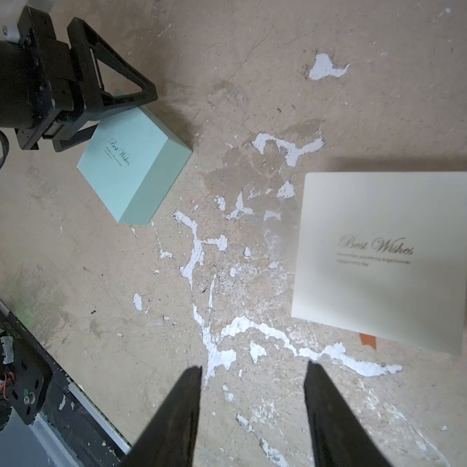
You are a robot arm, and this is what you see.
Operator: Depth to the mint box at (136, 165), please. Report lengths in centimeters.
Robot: about 25.2 cm
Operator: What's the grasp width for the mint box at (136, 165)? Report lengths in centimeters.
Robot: about 9.8 cm
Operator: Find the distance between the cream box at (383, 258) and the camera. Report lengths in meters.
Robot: about 0.154 m
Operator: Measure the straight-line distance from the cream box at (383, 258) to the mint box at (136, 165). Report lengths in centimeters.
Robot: about 22.4 cm
